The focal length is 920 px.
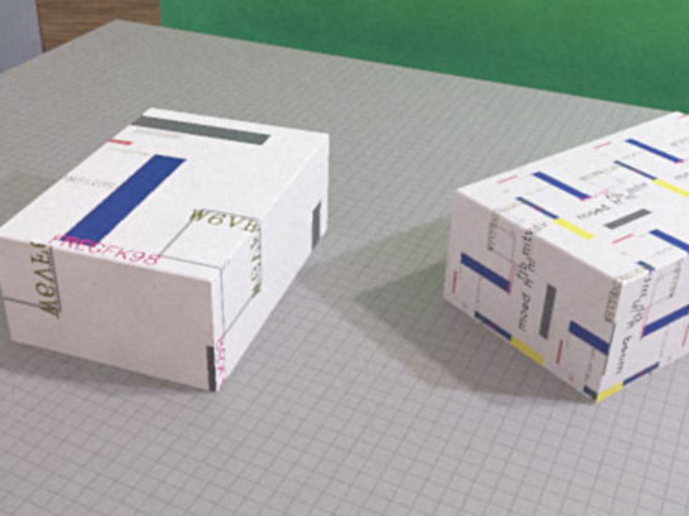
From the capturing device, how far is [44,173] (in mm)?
587

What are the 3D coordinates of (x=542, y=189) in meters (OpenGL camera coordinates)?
(0.093, 0.032, -0.448)

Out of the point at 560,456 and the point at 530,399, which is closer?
the point at 560,456

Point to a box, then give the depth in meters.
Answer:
(638, 246), 0.406 meters

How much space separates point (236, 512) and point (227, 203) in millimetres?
148

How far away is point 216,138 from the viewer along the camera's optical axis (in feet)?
1.623

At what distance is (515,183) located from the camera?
0.453 meters

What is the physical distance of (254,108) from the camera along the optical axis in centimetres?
68.4

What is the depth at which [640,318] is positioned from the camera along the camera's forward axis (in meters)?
0.403

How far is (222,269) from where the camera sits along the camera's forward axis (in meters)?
0.388

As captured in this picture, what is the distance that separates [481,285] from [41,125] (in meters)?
0.364

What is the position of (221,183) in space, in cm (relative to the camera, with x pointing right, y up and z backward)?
(-6.1, 3.7, -45.0)

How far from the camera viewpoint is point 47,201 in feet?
1.412

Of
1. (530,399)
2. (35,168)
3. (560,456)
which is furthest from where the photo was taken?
(35,168)

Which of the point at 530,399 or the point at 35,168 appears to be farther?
the point at 35,168

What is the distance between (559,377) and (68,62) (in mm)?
517

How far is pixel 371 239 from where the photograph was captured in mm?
528

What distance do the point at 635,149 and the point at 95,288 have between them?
0.924 feet
